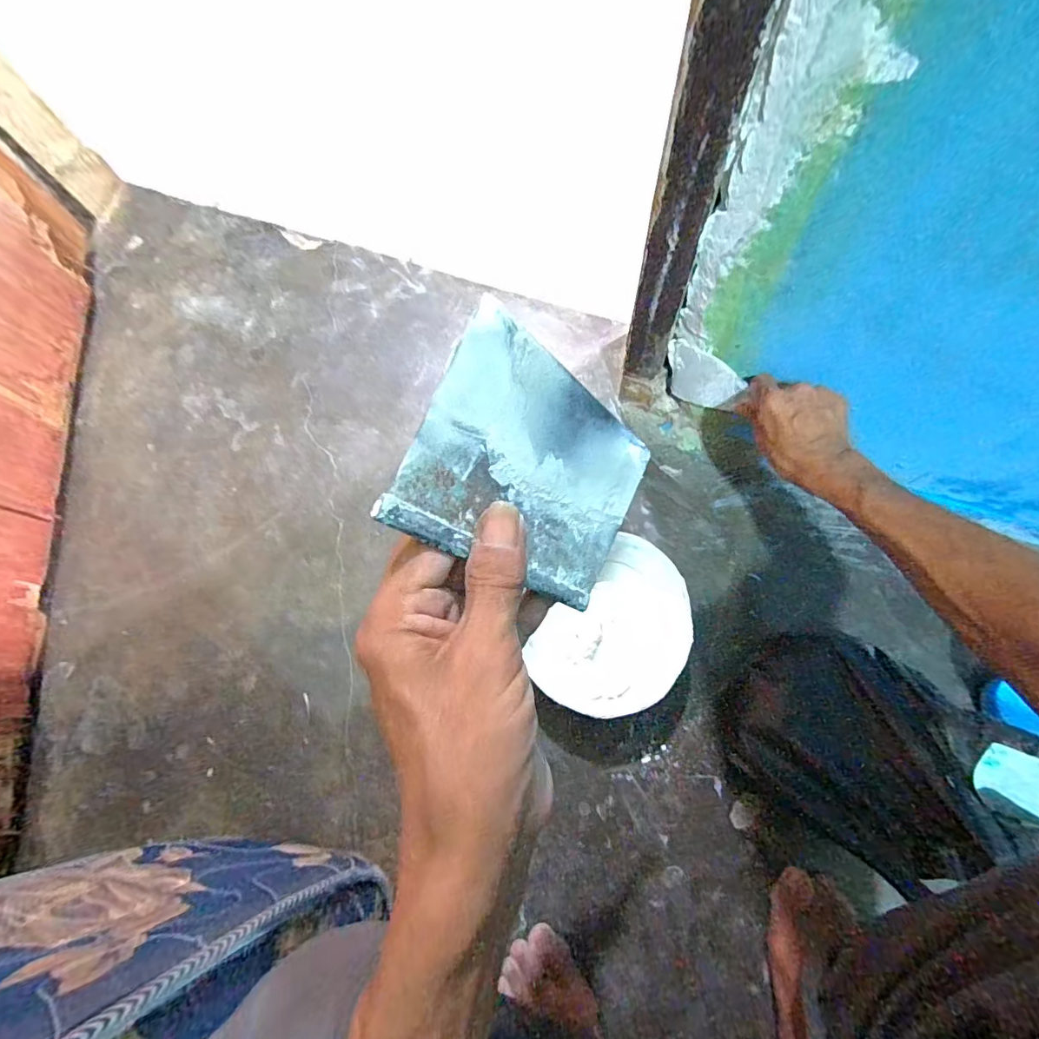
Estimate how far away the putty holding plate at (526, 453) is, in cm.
21.8
